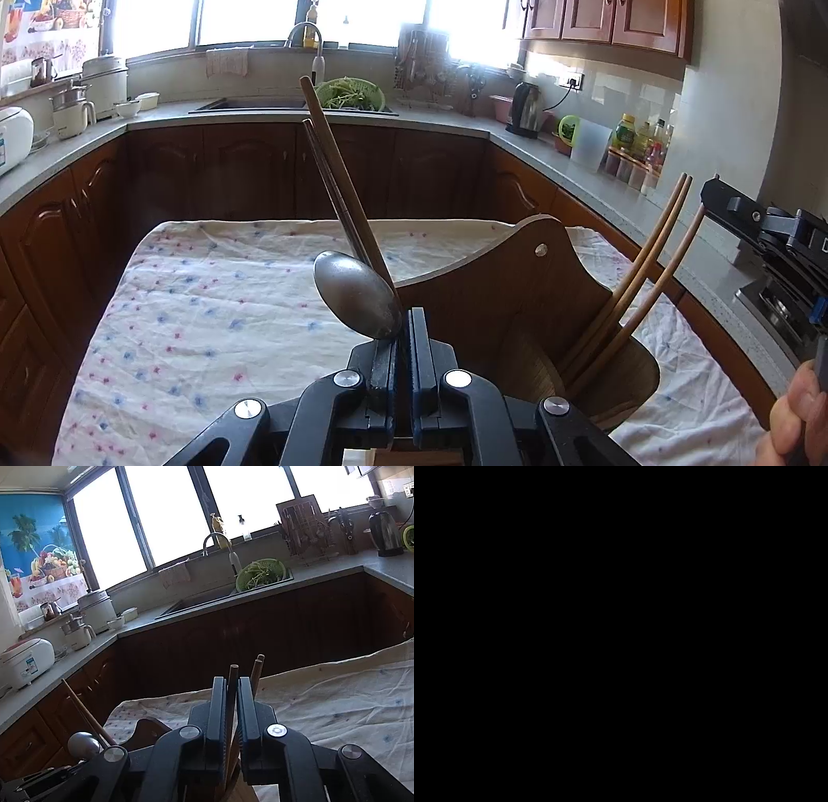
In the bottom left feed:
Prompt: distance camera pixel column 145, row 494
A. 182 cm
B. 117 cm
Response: A

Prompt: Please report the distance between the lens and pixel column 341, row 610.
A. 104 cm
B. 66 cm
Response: A

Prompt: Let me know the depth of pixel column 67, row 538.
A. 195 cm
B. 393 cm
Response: A

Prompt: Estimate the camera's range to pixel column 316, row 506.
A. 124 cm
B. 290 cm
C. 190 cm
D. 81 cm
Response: A

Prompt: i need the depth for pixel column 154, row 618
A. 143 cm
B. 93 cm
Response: A

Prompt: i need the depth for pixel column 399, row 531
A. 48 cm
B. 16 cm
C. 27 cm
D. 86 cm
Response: D

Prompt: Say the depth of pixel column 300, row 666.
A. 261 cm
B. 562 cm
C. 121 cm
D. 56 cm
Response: C

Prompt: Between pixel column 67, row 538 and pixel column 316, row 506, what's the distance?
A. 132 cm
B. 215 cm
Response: B

